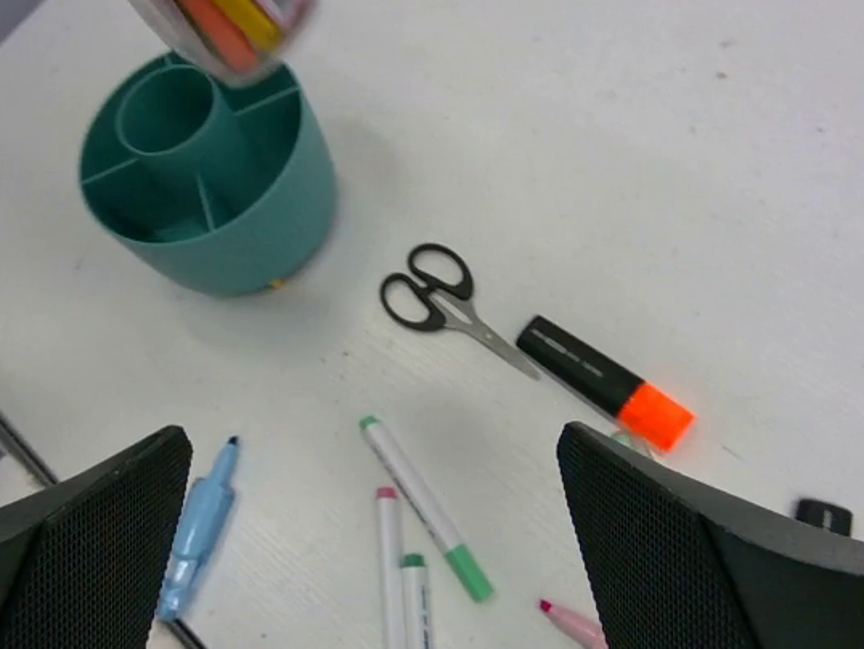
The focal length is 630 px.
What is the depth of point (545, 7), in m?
0.470
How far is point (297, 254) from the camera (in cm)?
40.9
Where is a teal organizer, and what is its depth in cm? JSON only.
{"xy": [206, 172], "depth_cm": 36.4}
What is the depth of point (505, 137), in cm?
43.9
